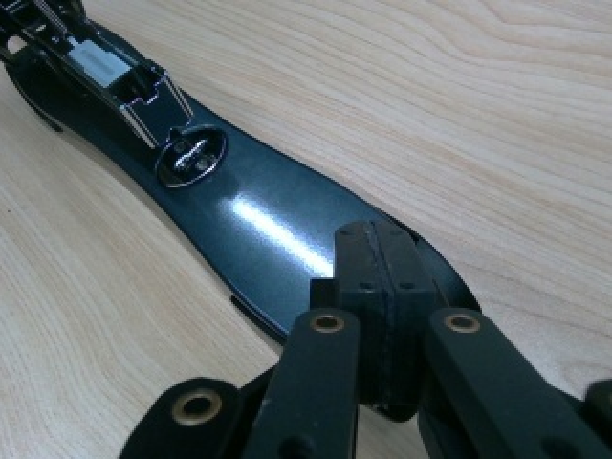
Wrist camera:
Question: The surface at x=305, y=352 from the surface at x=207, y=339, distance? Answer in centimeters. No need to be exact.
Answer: Roughly 8 cm in a straight line.

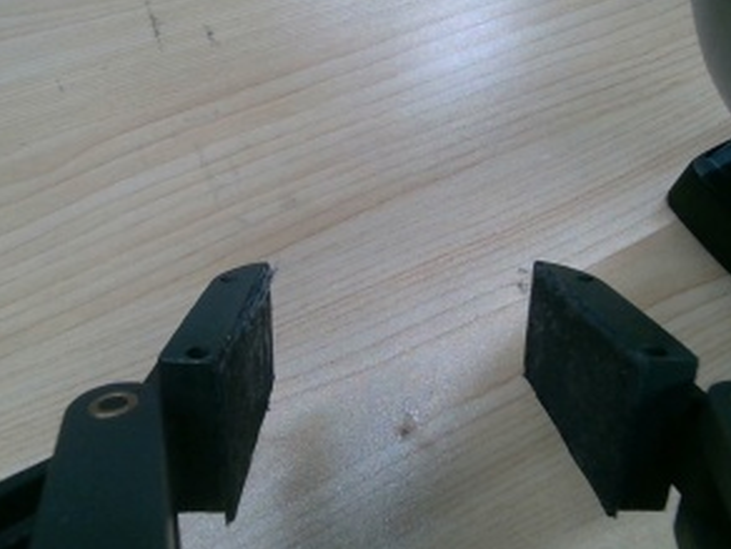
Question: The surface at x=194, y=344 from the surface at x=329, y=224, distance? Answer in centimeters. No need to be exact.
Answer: Roughly 10 cm in a straight line.

